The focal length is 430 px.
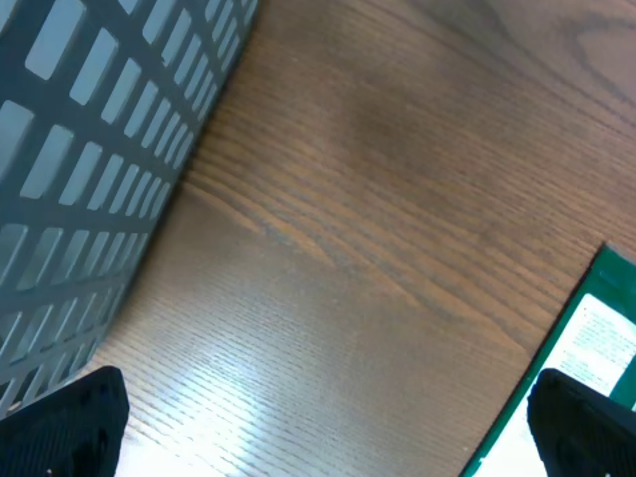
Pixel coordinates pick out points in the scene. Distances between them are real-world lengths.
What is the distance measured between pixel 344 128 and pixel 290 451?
25.0 centimetres

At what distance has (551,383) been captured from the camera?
8.7 centimetres

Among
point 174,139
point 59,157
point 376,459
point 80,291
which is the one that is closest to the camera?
point 59,157

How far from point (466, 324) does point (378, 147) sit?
0.153 m

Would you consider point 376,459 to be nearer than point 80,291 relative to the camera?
No

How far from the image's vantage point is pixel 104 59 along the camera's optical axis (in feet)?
0.499

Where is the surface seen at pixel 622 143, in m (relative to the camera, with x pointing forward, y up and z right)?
(0.337, 0.076, 0.241)

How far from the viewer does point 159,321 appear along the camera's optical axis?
1.087 ft

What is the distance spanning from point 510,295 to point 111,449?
0.306m

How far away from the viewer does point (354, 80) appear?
1.118 feet

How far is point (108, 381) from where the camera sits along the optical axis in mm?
91

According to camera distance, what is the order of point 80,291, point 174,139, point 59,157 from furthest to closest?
1. point 174,139
2. point 80,291
3. point 59,157

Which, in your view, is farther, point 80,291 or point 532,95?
point 532,95

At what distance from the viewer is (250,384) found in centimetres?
32.8

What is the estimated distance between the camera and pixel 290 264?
333 millimetres

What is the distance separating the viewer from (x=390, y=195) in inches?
13.20

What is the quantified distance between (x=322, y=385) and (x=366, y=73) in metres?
0.245

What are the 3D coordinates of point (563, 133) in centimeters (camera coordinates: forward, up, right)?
(33.8, 8.3, 19.4)

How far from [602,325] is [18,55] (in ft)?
1.225

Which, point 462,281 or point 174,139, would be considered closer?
point 174,139

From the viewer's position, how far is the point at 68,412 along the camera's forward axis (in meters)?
0.076

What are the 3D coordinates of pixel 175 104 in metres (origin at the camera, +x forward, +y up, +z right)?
(0.231, 0.071, -0.076)

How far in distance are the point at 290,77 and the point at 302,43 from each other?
3.0cm
